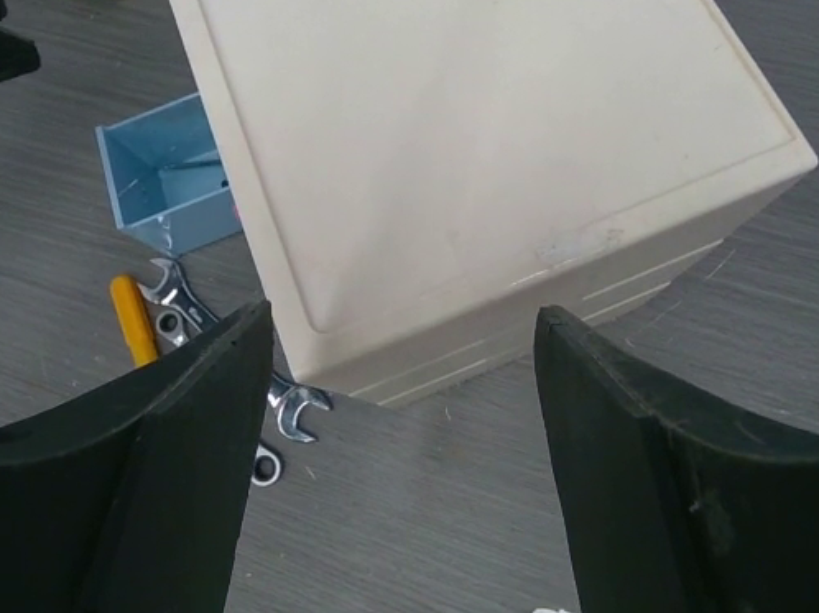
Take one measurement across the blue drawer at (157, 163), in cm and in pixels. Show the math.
Physical span ≈ 9.5 cm
Opposite edges: (142, 116), (187, 250)
Span in pixels = √((187 - 142)² + (250 - 116)²) = 141 px
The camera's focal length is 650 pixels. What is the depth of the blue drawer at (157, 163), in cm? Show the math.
Distance from the camera = focal length × physical span / span in pixels = 650 × 9.5 / 141 = 43.8 cm
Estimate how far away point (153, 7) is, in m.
0.529
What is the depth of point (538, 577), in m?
0.380
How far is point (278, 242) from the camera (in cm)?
19.8
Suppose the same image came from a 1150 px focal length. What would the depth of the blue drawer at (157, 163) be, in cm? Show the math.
Distance from the camera = focal length × physical span / span in pixels = 1150 × 9.5 / 141 = 77.5 cm
